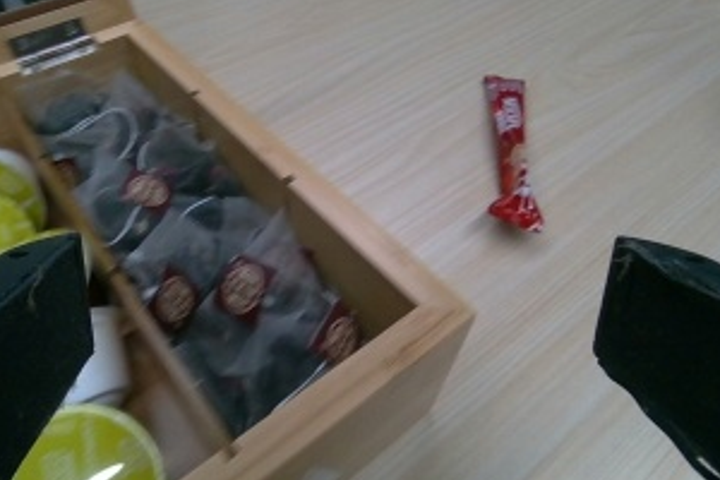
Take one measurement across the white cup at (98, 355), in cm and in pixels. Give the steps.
Physical size ≈ 3.3 cm
Edges: (96, 401), (101, 307)
Size in the image = sqrt((101 - 96)^2 + (401 - 307)^2) = 94 px
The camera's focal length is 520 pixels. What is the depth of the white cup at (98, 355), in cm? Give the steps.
Distance from the camera = focal length * physical size / size in the image = 520 * 3.3 / 94 = 18.3 cm
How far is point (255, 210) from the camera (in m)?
0.194
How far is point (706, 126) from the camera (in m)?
0.328
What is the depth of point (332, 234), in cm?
18.0
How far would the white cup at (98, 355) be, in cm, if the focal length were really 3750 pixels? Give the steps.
Distance from the camera = focal length * physical size / size in the image = 3750 * 3.3 / 94 = 131.6 cm
